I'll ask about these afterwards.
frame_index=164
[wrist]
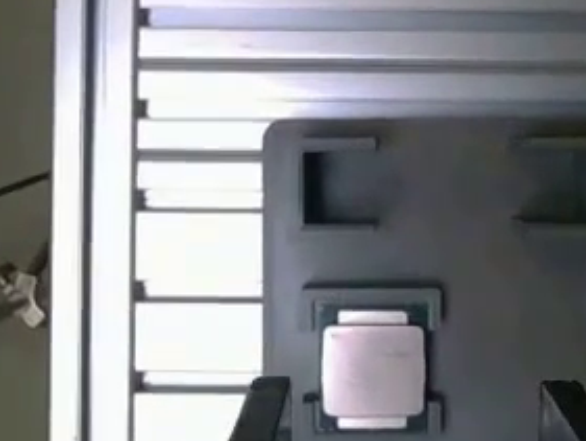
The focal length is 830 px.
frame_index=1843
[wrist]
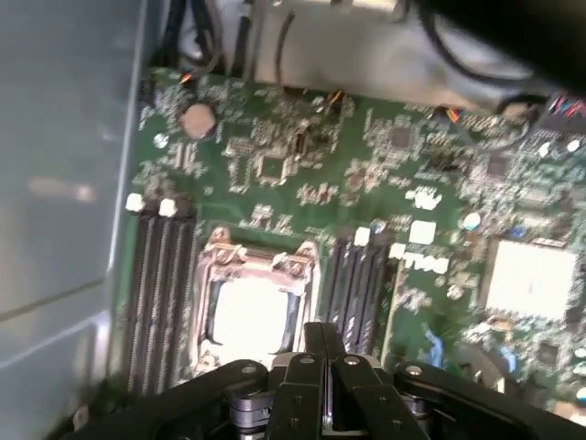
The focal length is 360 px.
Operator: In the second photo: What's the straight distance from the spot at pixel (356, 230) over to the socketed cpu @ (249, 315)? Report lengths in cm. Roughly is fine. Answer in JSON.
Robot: {"value_cm": 8}
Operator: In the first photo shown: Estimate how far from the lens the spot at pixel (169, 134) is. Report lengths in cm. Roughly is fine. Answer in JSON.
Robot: {"value_cm": 36}
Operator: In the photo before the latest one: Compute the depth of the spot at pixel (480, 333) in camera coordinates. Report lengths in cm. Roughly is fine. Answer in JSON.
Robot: {"value_cm": 35}
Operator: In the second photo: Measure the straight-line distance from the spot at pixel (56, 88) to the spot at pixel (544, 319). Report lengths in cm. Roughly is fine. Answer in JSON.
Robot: {"value_cm": 29}
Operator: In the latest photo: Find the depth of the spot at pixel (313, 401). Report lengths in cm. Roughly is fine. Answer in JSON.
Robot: {"value_cm": 9}
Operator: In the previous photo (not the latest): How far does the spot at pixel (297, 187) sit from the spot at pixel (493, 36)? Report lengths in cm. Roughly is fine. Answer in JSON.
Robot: {"value_cm": 11}
